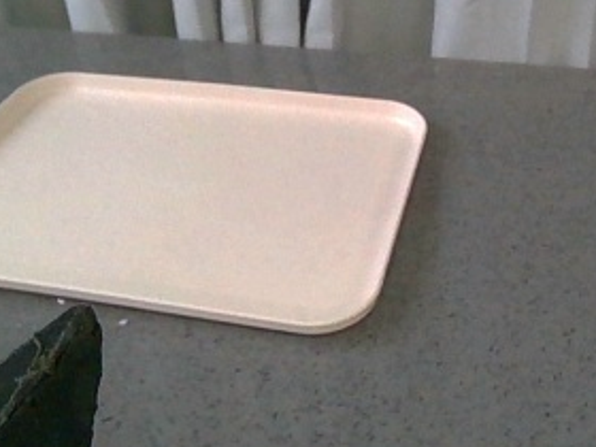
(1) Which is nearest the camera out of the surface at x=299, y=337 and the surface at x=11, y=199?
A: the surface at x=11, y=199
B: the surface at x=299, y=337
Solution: B
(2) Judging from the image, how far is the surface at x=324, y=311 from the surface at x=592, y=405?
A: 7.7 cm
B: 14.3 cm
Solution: B
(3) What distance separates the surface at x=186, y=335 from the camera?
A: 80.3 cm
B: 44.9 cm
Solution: B
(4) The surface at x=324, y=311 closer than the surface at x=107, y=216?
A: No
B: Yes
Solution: B
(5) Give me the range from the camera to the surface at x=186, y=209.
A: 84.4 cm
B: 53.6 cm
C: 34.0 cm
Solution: B
